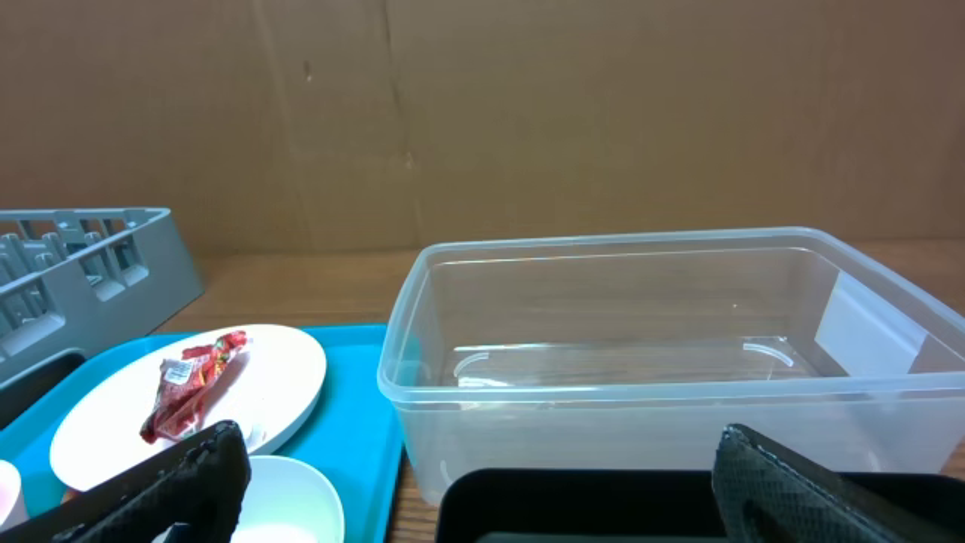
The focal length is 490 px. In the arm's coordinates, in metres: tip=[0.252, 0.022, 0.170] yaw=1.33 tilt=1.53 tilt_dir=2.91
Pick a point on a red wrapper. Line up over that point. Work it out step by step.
Red wrapper: at (189, 374)
Going straight down, the gripper lands: below the picture
Gap right in the picture ~ -0.250 m
Gap up in the picture ~ 0.243 m
Picture right, in the arm's axes = (cos(yaw), sin(yaw)) = (cos(1.33), sin(1.33)) = (0.238, 0.971)
Picture up, in the arm's axes = (-sin(yaw), cos(yaw)) = (-0.971, 0.238)
Move = gap right * picture right + gap up * picture up = -0.250 * (0.238, 0.971) + 0.243 * (-0.971, 0.238) = (-0.295, -0.185) m
Target = tip + move = (0.252, 0.022) + (-0.295, -0.185) = (-0.043, -0.163) m
Distance to move = sqrt((-0.295)**2 + (-0.185)**2) = 0.348 m
Lined up already (within 0.02 m)? 0.348 >= 0.02, so no
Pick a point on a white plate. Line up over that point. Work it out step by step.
White plate: at (98, 447)
Going straight down, the gripper lands: below the picture
Gap right in the picture ~ -0.282 m
Gap up in the picture ~ 0.177 m
Picture right, in the arm's axes = (cos(yaw), sin(yaw)) = (cos(1.33), sin(1.33)) = (0.238, 0.971)
Picture up, in the arm's axes = (-sin(yaw), cos(yaw)) = (-0.971, 0.238)
Move = gap right * picture right + gap up * picture up = -0.282 * (0.238, 0.971) + 0.177 * (-0.971, 0.238) = (-0.239, -0.232) m
Target = tip + move = (0.252, 0.022) + (-0.239, -0.232) = (0.013, -0.210) m
Distance to move = sqrt((-0.239)**2 + (-0.232)**2) = 0.333 m
Lined up already (within 0.02 m)? 0.333 >= 0.02, so no
